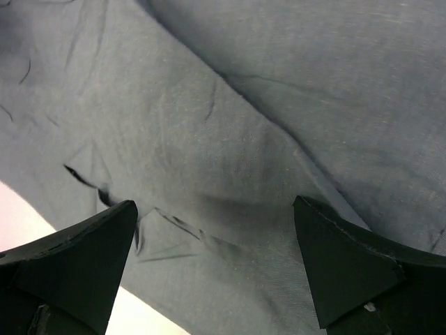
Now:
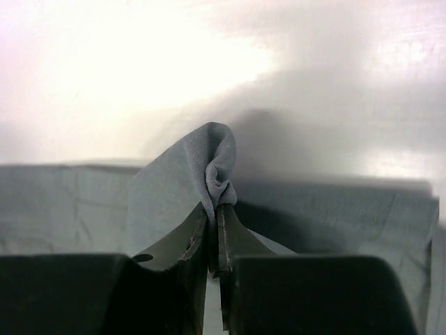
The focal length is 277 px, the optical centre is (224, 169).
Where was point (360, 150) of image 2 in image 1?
out of view
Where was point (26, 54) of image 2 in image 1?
out of view
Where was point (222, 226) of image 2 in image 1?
on the gripper
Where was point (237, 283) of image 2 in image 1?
on the gripper
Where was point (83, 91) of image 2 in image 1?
out of view
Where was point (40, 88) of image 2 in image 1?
out of view
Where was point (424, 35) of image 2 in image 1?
out of view
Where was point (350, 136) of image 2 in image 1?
out of view
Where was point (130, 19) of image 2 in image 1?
out of view
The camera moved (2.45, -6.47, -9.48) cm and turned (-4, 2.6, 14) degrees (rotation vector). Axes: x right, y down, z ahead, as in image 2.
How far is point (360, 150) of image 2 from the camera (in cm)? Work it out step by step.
Match in image 1: out of view, so can't triangulate
Estimated depth ≈ 18.0 cm
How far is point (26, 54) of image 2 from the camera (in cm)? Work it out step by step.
Match in image 1: out of view, so can't triangulate
Estimated depth ≈ 25.6 cm
